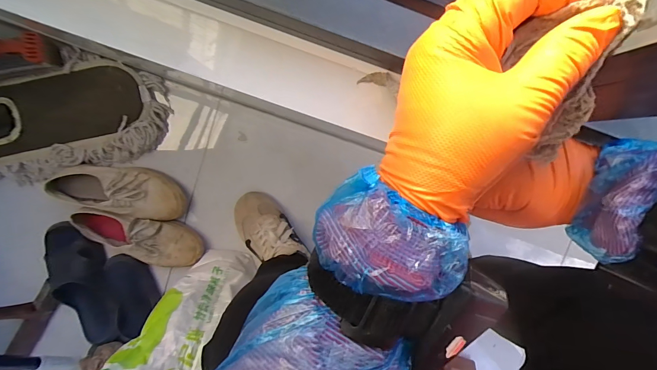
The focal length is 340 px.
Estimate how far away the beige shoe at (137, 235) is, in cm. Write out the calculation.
Opposite edges: (72, 224), (204, 240)
Actual size across the line of sight ≈ 25.9 cm
Size in the image = √((204 - 72)² + (240 - 224)²) = 133 px
Depth = focal length · actual size / size in the image = 340 · 25.9 / 133 = 66.2 cm
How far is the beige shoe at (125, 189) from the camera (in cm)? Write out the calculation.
Opposite edges: (46, 180), (189, 200)
Actual size across the line of sight ≈ 27.4 cm
Size in the image = √((189 - 46)² + (200 - 180)²) = 144 px
Depth = focal length · actual size / size in the image = 340 · 27.4 / 144 = 64.7 cm
